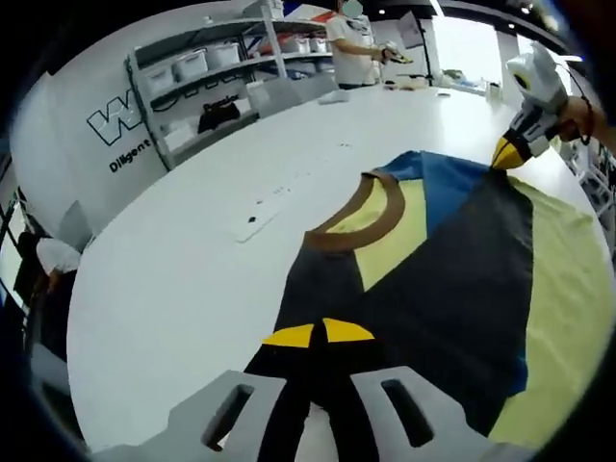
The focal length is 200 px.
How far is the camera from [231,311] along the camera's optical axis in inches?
6.01

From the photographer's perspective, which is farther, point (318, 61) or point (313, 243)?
point (318, 61)

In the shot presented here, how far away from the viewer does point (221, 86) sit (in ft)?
6.280

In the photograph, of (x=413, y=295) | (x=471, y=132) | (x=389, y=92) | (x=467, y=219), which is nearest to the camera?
(x=413, y=295)

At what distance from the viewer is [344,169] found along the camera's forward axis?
0.281 meters

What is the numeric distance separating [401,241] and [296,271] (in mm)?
92

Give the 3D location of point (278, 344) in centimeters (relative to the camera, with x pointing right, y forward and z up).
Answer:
(-1.5, 8.0, -5.0)

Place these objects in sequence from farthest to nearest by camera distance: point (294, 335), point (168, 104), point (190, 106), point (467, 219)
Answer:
point (190, 106) → point (168, 104) → point (467, 219) → point (294, 335)

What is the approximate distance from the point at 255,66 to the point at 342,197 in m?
3.012

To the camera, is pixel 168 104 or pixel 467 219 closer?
pixel 467 219

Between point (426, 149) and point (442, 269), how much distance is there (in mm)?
247

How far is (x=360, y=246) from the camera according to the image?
169mm

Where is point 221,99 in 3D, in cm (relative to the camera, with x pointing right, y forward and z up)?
(-114.8, 200.2, 166.1)

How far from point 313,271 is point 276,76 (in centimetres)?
327.5

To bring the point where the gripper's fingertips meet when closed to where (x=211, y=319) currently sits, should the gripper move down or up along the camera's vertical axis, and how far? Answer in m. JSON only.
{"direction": "down", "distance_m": 0.025}

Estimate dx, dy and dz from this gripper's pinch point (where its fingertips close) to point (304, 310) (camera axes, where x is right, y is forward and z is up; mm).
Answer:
(-3, 13, -6)

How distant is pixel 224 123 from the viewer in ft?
5.246

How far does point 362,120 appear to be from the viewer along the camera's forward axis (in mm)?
464

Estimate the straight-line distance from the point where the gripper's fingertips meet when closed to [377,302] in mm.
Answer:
47

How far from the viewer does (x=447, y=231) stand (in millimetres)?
157

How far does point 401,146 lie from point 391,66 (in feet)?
6.290

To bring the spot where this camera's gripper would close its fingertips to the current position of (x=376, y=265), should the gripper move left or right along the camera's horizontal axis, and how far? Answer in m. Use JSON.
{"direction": "right", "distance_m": 0.053}

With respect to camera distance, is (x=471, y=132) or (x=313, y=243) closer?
(x=313, y=243)

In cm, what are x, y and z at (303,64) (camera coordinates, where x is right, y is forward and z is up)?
(-15.5, 263.1, 283.2)

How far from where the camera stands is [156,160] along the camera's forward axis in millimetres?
1630

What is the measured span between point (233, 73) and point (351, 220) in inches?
115.06

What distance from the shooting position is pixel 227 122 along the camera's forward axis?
5.296ft
